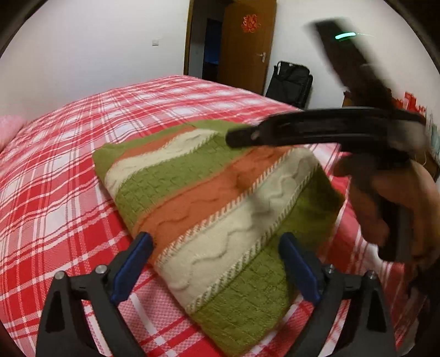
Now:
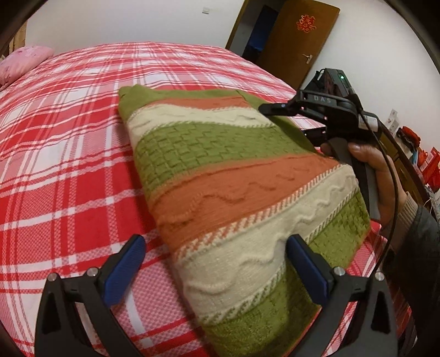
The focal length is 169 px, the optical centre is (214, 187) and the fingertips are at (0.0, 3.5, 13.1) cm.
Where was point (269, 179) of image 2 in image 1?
[211, 192]
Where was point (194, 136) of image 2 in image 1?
[146, 181]
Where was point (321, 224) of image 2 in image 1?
[282, 212]
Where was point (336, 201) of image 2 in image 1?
[291, 188]
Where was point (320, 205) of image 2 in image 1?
[272, 197]
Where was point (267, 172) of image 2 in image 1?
[209, 188]
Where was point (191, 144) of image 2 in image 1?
[145, 188]
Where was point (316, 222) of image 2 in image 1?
[274, 212]
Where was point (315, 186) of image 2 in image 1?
[261, 183]
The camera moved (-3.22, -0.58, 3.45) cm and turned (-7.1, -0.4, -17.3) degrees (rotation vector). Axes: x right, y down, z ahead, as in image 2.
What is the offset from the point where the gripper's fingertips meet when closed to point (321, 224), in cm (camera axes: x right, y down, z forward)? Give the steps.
Match in image 1: (282, 212)
Lens distortion: too large to triangulate
Depth by eye ≈ 11.5 cm
Right of the camera ≈ 8.6 cm
Down from the camera ≈ 3.0 cm
Offset = (right, down, depth) - fingertips = (8.6, 3.0, 11.5) - (0.0, 3.5, 13.1) = (8.6, -0.5, -1.6) cm
Is that point where the fingertips would close? no
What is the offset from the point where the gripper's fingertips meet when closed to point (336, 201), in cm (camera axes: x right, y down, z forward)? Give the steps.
Match in image 1: (291, 188)
Lens distortion: too large to triangulate
Depth by eye ≈ 12.7 cm
Right of the camera ≈ 11.3 cm
Down from the camera ≈ 1.3 cm
Offset = (right, down, depth) - fingertips = (11.3, 1.3, 12.7) - (0.0, 3.5, 13.1) = (11.3, -2.2, -0.4) cm
Is that point where the fingertips would close? no
